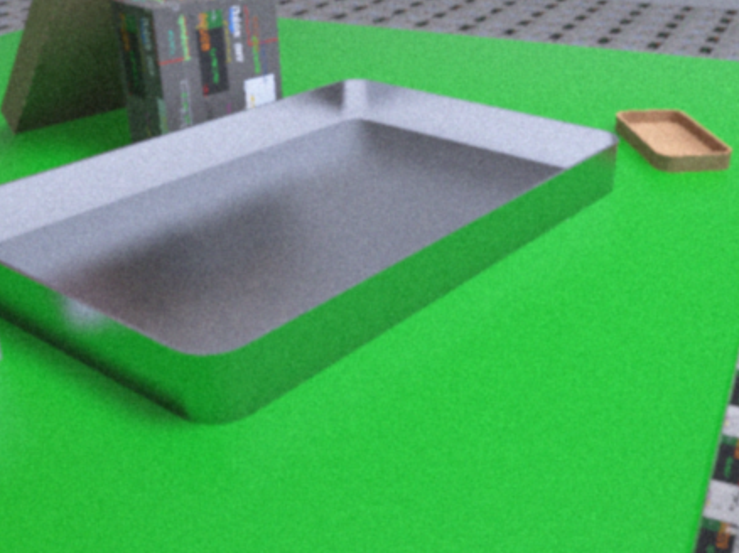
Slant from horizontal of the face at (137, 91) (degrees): 90
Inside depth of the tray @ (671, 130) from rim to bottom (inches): 0.4
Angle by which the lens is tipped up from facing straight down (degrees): 63
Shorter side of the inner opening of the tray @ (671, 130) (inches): 1.9
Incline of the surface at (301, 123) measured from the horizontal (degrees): 89
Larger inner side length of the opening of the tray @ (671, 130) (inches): 3.9
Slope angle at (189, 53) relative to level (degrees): 90
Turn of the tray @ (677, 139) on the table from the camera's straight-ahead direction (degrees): 4
